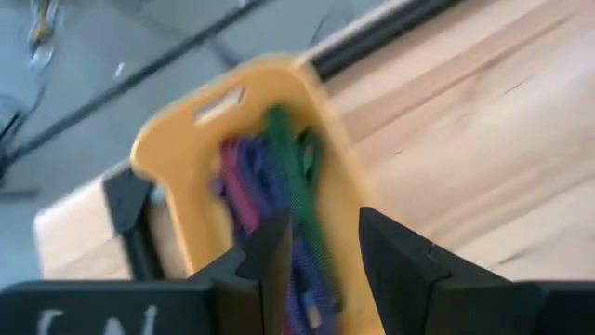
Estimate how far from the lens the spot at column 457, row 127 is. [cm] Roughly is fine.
It's 25 cm away.
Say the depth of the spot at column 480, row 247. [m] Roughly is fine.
About 0.22 m.
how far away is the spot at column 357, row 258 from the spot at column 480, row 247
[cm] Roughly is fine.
approx 9 cm
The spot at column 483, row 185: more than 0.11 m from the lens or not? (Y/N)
Y
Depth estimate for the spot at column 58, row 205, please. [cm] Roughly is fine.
Maybe 33 cm.
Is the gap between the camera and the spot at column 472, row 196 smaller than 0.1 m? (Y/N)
N
